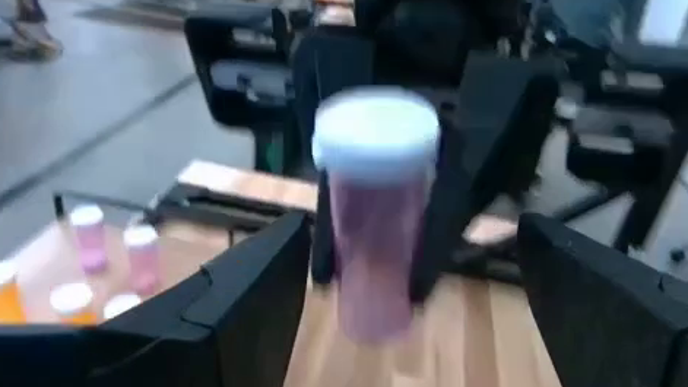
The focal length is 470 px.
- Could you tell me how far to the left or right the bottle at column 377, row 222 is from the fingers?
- 1.1 centimetres to the left
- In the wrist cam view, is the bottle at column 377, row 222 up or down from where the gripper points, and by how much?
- 0.4 centimetres up
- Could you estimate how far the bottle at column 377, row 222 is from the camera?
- ~10.7 centimetres
